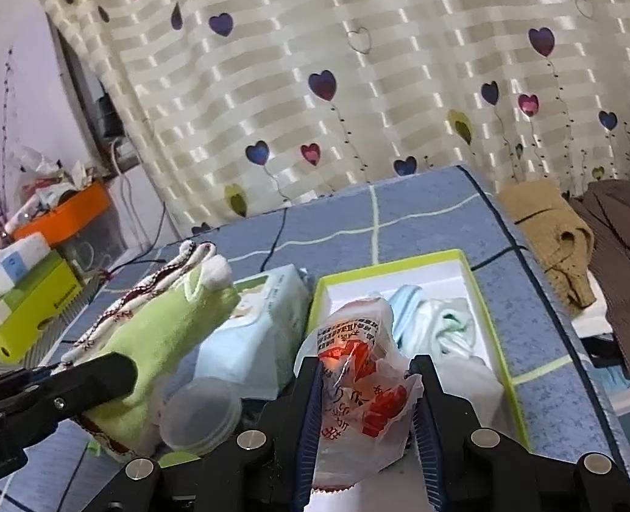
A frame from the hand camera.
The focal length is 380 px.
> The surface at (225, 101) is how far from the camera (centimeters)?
The distance between the lens and the surface at (225, 101) is 66.7 cm.
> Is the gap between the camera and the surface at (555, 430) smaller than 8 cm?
No
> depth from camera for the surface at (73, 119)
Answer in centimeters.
From where the picture was taken, the surface at (73, 119) is about 80.1 cm away.
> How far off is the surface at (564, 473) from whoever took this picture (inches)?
From the viewpoint of this photo, the surface at (564, 473) is 2.3 in away.
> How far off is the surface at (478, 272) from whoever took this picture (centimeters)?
The range from the camera to the surface at (478, 272) is 36.0 cm.
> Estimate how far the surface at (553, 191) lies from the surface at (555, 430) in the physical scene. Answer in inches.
The real-world distance between the surface at (555, 430) and the surface at (553, 191) is approximately 19.6 in.
